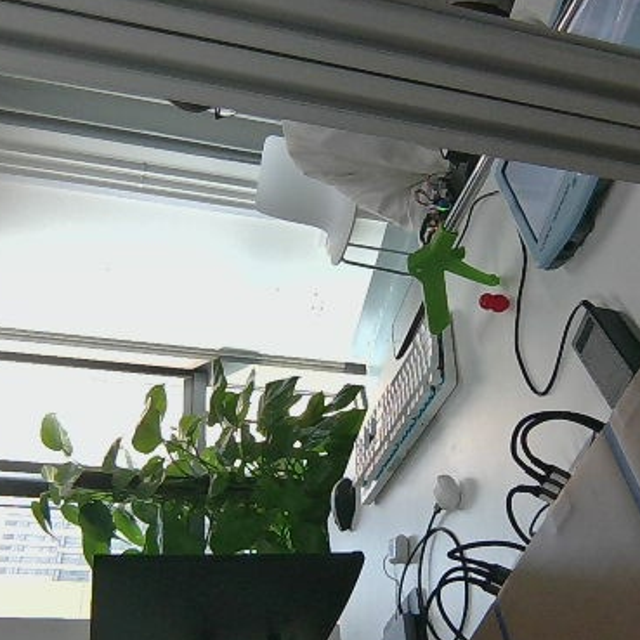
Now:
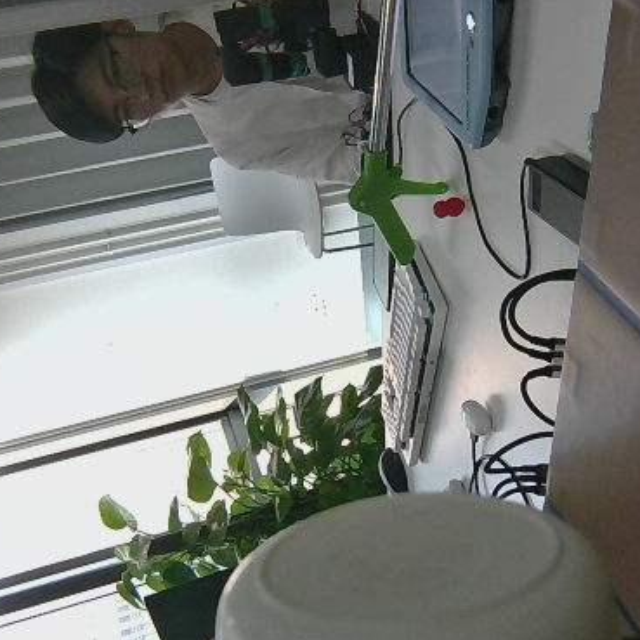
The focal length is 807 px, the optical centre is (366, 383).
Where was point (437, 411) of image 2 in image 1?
[409, 467]
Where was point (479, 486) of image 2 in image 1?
[425, 553]
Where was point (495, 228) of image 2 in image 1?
[529, 337]
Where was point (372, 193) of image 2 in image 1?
[430, 263]
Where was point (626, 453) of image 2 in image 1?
[588, 600]
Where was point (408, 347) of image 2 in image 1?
[405, 402]
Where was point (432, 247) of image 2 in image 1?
[462, 324]
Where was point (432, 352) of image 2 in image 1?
[426, 416]
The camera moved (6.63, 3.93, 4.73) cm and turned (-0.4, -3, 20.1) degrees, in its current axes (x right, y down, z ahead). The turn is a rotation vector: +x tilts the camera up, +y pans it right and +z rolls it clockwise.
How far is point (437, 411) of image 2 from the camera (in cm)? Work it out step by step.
Match in image 1: (409, 467)
Lens distortion: small
Without the rotation = (409, 467) rotated by (0.4, 3, -20.1) degrees = (476, 434)
Disparity in x = 476 - 437 = 39 px
Pixels from centre = 476 - 366 = 110 px
Depth = (focal length · move right - pixels from centre · move ahead) / disparity = (807 · 6.63 - 110 · 4.73) / 39 = (5350.41 - 520.3) / 39 = 4830.11 / 39 = 123.8 cm
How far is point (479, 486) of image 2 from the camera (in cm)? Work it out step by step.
Match in image 1: (425, 553)
Lens distortion: small
Without the rotation = (425, 553) rotated by (0.4, 3, -20.1) degrees = (521, 510)
Disparity in x = 521 - 479 = 42 px
Pixels from centre = 521 - 366 = 155 px
Depth = (focal length · move right - pixels from centre · move ahead) / disparity = (807 · 6.63 - 155 · 4.73) / 42 = (5350.41 - 733.15) / 42 = 4617.26 / 42 = 109.9 cm
